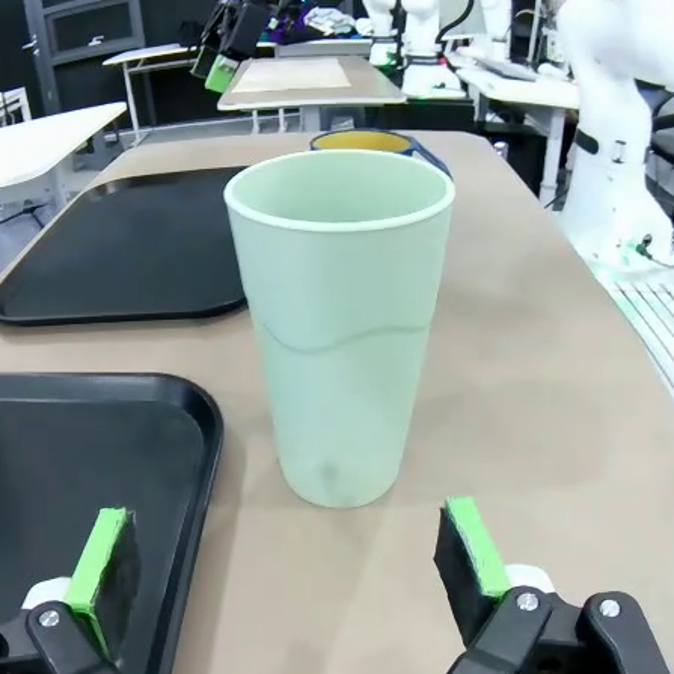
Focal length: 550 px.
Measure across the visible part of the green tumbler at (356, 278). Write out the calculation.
Real span ≈ 15.9 cm
Edge pixels: (330, 151), (397, 473)
Span in the image = √((397 - 330)² + (473 - 151)²) = 329 px
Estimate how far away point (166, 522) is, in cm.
26.5
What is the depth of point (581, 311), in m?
0.40
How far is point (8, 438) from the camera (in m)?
0.32
